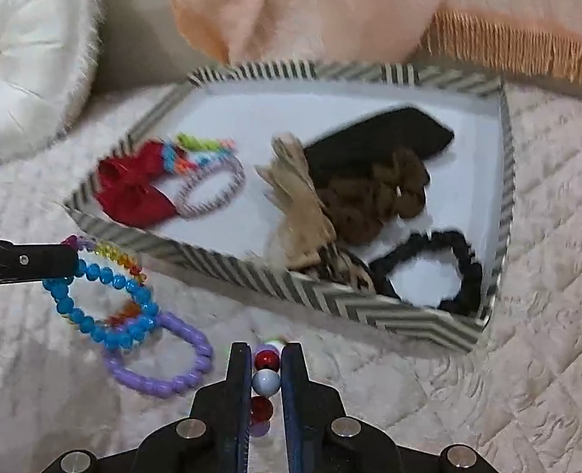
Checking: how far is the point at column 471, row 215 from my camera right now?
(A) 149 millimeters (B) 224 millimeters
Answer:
(B) 224 millimeters
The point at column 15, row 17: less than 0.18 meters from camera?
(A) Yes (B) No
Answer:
(B) No
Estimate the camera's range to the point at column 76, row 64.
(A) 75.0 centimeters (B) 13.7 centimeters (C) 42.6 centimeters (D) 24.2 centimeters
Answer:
(C) 42.6 centimeters
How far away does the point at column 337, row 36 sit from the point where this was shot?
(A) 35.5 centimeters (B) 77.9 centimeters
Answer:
(A) 35.5 centimeters
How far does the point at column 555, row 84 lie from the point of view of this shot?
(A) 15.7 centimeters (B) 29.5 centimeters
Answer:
(B) 29.5 centimeters
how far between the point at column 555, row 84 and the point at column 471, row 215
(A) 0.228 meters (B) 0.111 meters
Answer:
(A) 0.228 meters
